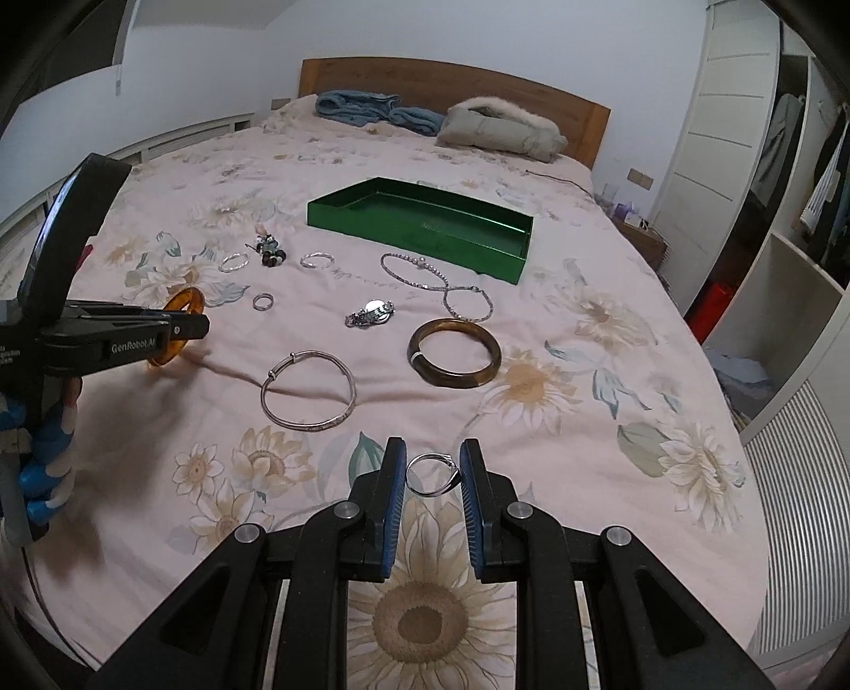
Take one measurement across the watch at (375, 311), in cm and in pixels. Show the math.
Actual size ≈ 4.7 cm
Edge pixels: (345, 318), (395, 308)
Apparent size = √((395 - 345)² + (318 - 308)²) = 51 px
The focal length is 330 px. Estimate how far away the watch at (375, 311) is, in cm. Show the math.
Depth = focal length × actual size / apparent size = 330 × 4.7 / 51 = 30.4 cm
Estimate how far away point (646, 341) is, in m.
0.343
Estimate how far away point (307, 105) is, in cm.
126.6
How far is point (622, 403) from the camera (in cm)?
25.6
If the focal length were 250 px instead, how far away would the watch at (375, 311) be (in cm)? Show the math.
Depth = focal length × actual size / apparent size = 250 × 4.7 / 51 = 23.0 cm
